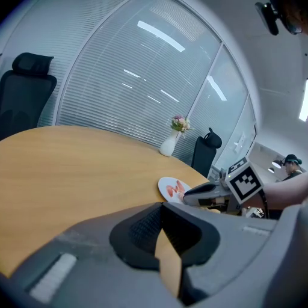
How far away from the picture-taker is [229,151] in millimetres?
1420

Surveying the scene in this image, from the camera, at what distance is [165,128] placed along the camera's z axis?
2.652 feet

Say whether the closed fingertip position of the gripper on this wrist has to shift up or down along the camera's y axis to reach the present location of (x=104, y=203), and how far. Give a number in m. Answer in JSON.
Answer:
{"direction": "down", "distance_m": 0.035}

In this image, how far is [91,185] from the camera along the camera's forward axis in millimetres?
165

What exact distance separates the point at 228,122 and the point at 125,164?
151.3 centimetres

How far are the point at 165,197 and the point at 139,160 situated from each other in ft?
0.68

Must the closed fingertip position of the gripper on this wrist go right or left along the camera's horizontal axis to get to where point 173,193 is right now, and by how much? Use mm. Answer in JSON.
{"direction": "right", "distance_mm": 46}

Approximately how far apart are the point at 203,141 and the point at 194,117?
0.27 metres

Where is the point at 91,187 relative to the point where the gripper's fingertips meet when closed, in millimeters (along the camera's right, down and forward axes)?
(-140, 13, 51)

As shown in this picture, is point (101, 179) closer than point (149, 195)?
Yes

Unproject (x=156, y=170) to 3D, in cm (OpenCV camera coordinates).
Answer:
(1.1, 6.8, 36.7)

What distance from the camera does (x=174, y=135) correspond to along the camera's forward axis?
0.61 metres

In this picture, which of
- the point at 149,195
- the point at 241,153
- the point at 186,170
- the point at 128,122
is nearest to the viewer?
the point at 149,195

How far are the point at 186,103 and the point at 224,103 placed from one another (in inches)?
25.37

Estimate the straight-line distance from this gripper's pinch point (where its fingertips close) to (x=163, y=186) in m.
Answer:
0.17

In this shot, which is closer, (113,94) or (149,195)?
(149,195)

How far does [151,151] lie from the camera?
595mm

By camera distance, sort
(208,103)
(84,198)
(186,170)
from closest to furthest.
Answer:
(84,198) → (186,170) → (208,103)

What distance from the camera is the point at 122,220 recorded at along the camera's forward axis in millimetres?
61

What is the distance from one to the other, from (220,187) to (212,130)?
82.8cm

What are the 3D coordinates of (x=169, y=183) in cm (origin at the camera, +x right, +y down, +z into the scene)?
(5.1, 10.0, 29.2)

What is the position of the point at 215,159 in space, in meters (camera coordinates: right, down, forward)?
(1.031, 0.094, 1.339)

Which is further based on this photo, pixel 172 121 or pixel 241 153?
pixel 241 153

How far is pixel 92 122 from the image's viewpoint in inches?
23.09

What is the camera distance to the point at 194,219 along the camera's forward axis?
6.0cm

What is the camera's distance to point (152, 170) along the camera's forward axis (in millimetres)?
355

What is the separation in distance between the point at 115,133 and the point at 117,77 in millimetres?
409
